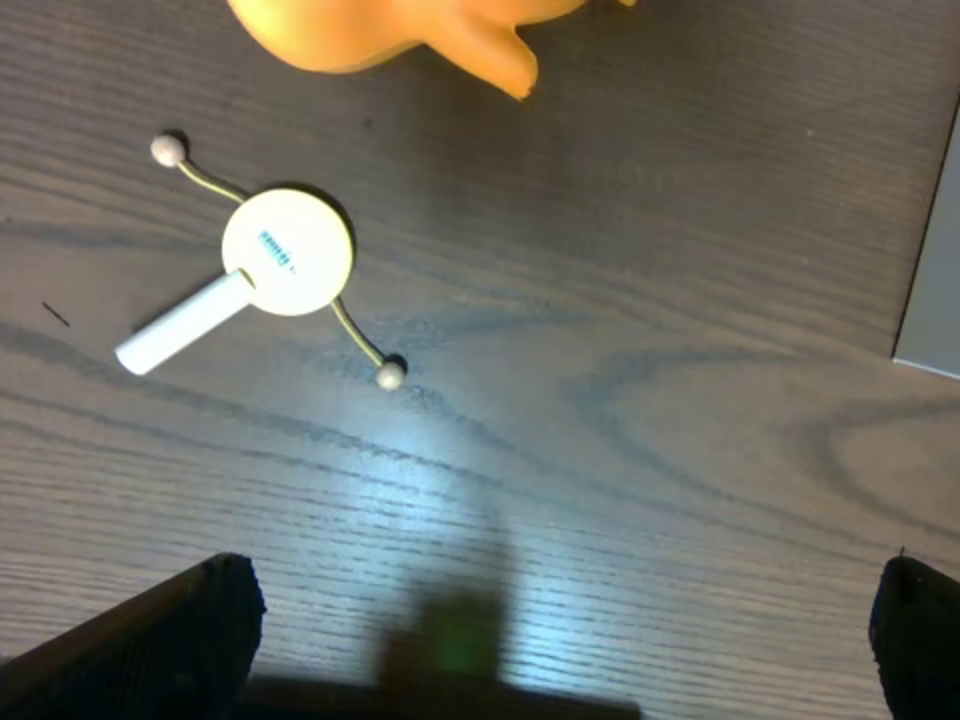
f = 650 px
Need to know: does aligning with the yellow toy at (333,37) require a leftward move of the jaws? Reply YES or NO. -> YES
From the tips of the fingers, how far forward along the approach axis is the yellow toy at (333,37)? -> about 0.164 m
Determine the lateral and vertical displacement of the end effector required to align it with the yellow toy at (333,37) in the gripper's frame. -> 0.072 m left, then 0.074 m up
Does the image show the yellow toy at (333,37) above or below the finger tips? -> above
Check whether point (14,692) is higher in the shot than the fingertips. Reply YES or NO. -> NO
